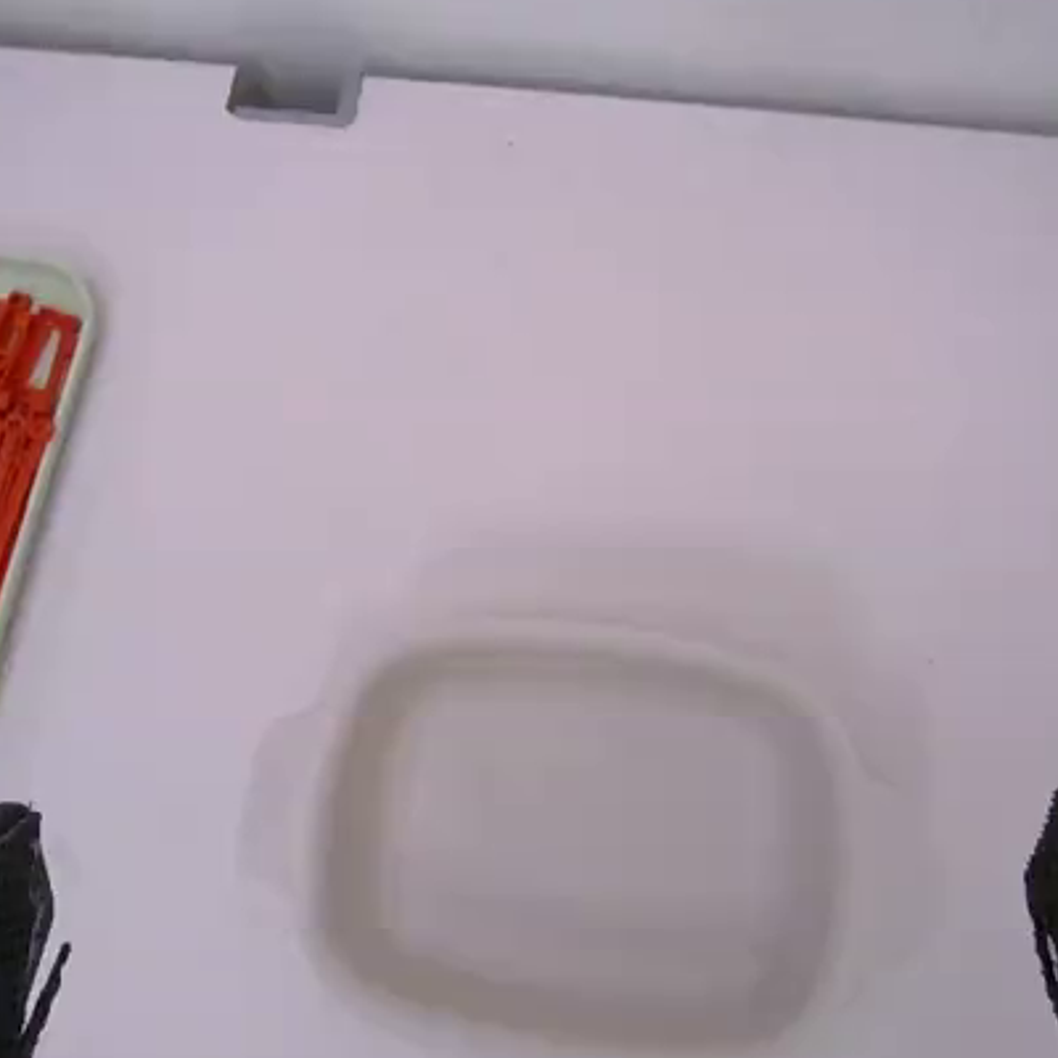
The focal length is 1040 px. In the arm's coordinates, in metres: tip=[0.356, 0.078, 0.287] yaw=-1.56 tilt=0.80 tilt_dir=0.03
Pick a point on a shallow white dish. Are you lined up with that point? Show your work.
Shallow white dish: pixel (591, 847)
Spot straight below the gripper: (569, 852)
Gap right in the picture ≈ 0.009 m
Gap up in the picture ≈ 0.002 m
Picture right, in the arm's axes = (cos(yaw), sin(yaw)) = (cos(-1.56), sin(-1.56)) = (0.011, -1.000)
Picture up, in the arm's axes = (-sin(yaw), cos(yaw)) = (1.000, 0.011)
Move = gap right * picture right + gap up * picture up = 0.009 * (0.011, -1.000) + 0.002 * (1.000, 0.011) = (0.002, -0.009) m
New position = tip + move = (0.356, 0.078) + (0.002, -0.009) = (0.358, 0.069) m
Distance to move = sqrt(0.002^2 + (-0.009)^2) = 0.009 m
Lined up (within 0.02 m)? 0.009 < 0.02, so yes
